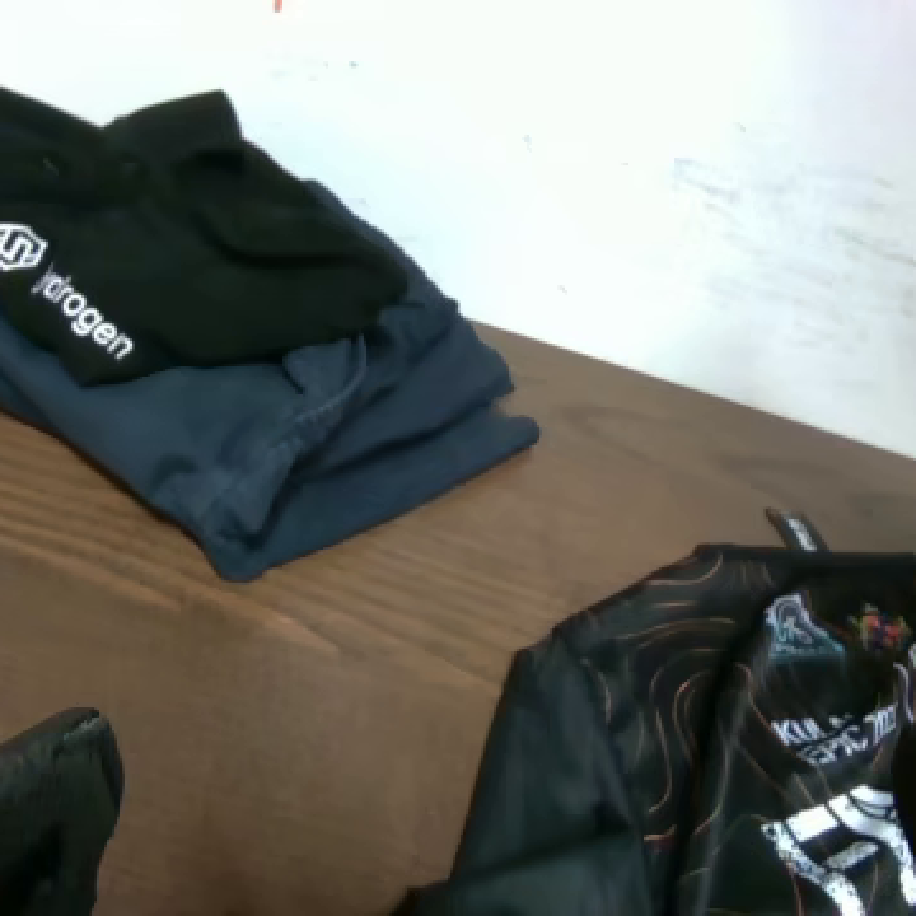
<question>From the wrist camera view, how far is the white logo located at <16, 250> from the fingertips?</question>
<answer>342mm</answer>
